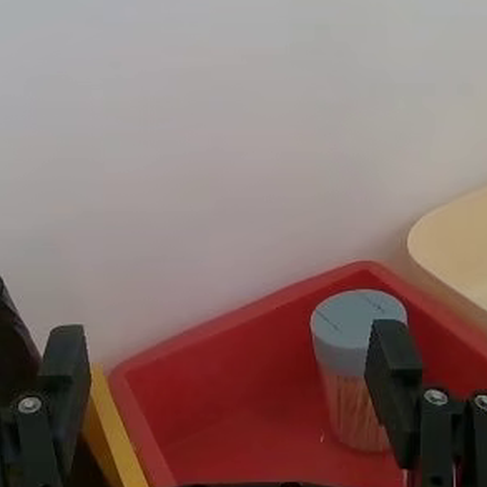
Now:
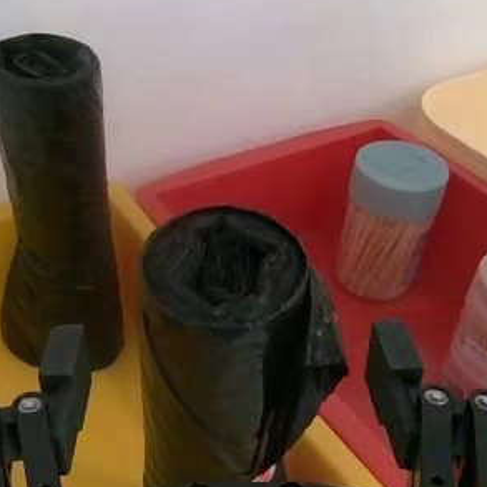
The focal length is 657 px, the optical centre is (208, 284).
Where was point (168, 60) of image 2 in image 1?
[114, 256]
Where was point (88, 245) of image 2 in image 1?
hidden
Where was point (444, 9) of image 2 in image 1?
[416, 136]
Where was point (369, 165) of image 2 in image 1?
[323, 321]
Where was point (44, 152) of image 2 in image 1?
out of view
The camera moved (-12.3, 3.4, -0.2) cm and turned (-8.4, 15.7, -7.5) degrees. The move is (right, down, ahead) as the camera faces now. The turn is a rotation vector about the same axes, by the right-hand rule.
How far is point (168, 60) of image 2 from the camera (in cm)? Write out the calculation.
Match in image 1: (114, 256)
Lens distortion: small
With the camera's turn undone = (114, 256) rotated by (8.4, -15.7, 7.5) degrees = (-74, 125)
Disparity in x = -74 - 168 = -242 px
Pixels from centre = -74 - 208 = -282 px
Depth = (focal length * move right - pixels from centre * move ahead) / disparity = (657 * (-12.3) - (-282) * (-0.2)) / (-242) = (-8081.1 - 56.4) / (-242) = -8137.5 / (-242) = 33.6 cm
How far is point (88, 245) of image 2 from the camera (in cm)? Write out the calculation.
Match in image 1: hidden, so can't triangulate
Depth: about 29.6 cm
